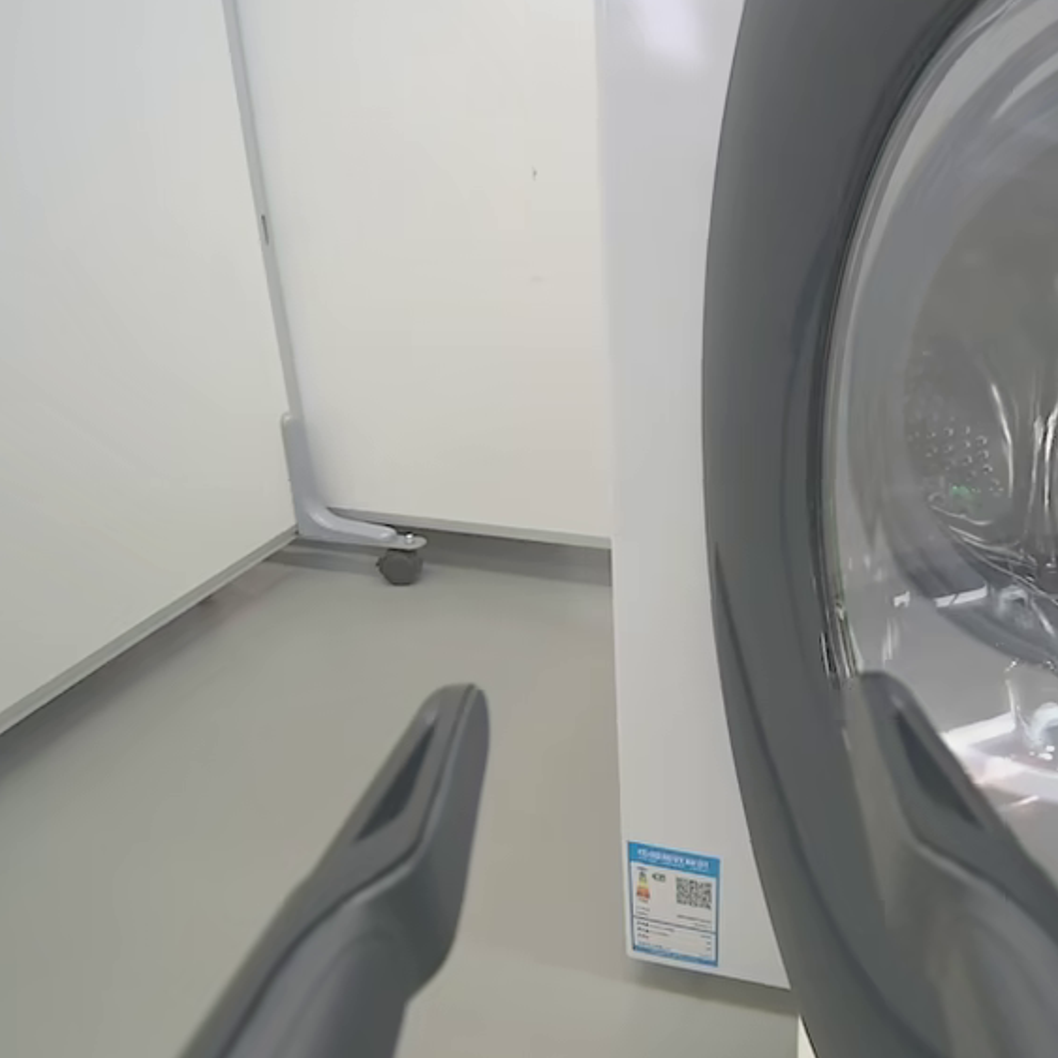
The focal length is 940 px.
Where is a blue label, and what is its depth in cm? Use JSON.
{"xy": [677, 902], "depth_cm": 62.6}
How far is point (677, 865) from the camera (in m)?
0.614
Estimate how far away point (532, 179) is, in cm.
106.3
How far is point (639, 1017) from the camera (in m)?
0.648
